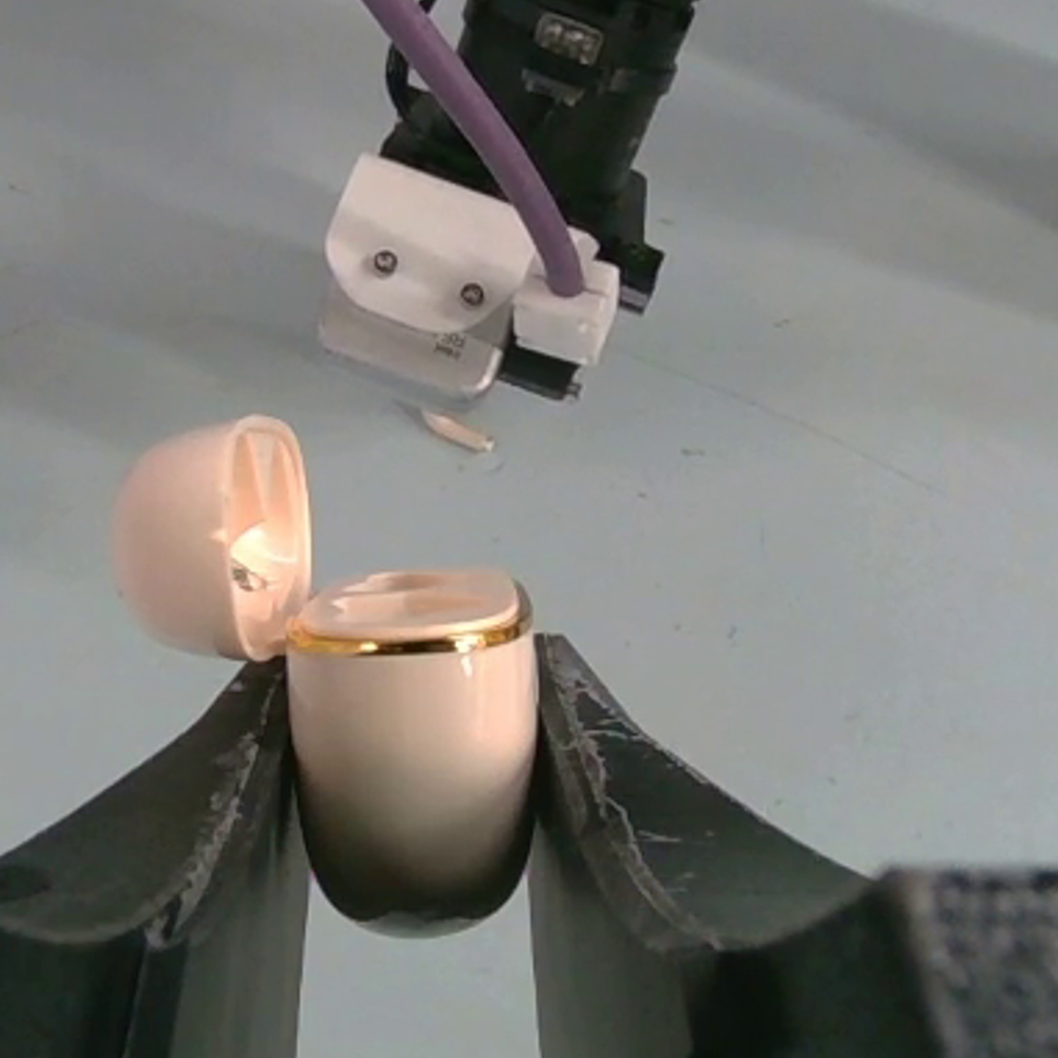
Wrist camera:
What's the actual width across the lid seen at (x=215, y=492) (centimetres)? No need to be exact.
2 centimeters
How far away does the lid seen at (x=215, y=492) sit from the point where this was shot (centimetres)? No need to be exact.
10 centimeters.
